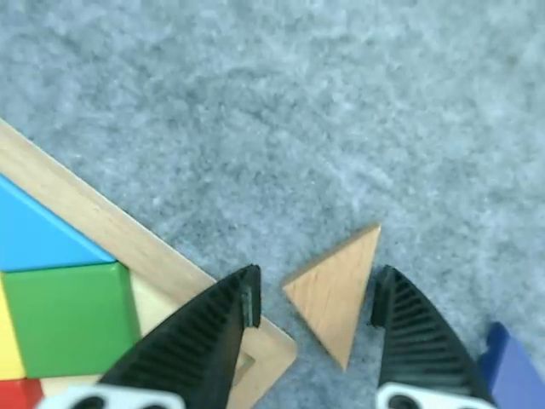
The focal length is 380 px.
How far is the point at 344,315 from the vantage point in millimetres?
119

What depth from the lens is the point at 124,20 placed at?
0.352 ft

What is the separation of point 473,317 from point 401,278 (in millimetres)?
30

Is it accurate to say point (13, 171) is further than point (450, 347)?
Yes

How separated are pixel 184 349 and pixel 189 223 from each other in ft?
0.138

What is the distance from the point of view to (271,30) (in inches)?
4.19

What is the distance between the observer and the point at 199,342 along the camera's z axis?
0.090 meters

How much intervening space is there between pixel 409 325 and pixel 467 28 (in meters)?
0.081

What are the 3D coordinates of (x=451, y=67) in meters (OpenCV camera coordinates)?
(0.047, -0.038, 0.107)

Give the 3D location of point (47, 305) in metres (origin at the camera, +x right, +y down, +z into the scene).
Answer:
(-0.072, 0.031, 0.118)

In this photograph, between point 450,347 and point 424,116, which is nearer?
point 450,347

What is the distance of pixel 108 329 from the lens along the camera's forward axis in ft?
0.393

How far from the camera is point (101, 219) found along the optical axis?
11.5 centimetres

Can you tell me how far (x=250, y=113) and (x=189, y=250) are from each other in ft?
0.153

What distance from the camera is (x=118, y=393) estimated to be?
7.2 centimetres

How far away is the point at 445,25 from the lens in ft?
0.343

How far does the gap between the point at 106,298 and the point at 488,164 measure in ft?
0.396

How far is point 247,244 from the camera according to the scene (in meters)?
0.120

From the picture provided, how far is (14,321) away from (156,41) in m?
0.096

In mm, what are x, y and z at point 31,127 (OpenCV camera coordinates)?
(-74, -23, 114)

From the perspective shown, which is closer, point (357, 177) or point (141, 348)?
point (141, 348)
